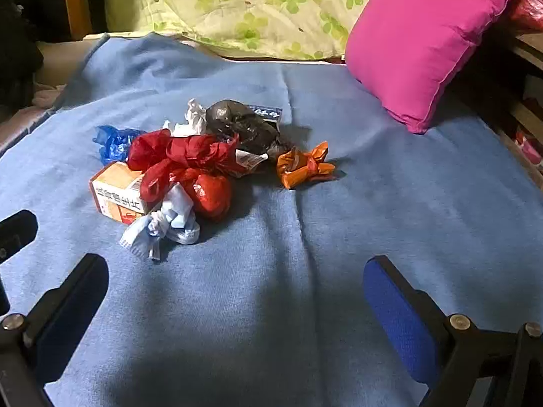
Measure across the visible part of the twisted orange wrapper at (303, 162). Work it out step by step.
Real size ~ 3.6 cm
Edges: (300, 151), (309, 181)
Size in the image = sqrt((309 - 300)**2 + (181 - 151)**2) = 31 px
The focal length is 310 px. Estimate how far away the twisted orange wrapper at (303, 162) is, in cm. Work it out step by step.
Depth = focal length * real size / size in the image = 310 * 3.6 / 31 = 36.0 cm
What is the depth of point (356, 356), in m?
0.197
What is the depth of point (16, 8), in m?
0.774
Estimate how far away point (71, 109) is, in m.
0.596
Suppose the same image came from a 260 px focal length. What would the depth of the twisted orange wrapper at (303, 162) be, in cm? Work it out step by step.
Depth = focal length * real size / size in the image = 260 * 3.6 / 31 = 30.2 cm
